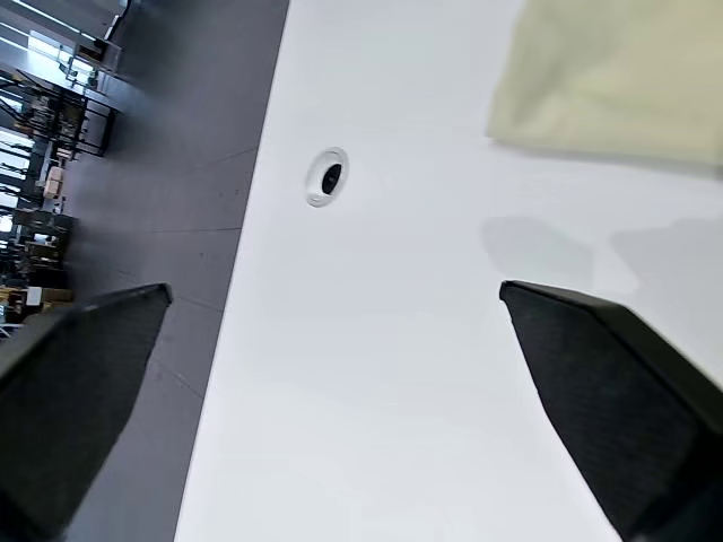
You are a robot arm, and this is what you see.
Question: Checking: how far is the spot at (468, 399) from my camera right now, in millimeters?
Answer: The camera is 207 mm from the spot at (468, 399).

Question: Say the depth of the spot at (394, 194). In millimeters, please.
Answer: It's roughly 282 mm from the lens.

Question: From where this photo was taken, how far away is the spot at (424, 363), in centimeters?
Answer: 23.2 cm, roughly.

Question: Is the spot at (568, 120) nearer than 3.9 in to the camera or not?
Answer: no

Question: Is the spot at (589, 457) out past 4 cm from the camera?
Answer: yes

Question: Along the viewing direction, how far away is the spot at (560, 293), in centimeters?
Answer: 7.9 cm from the camera.

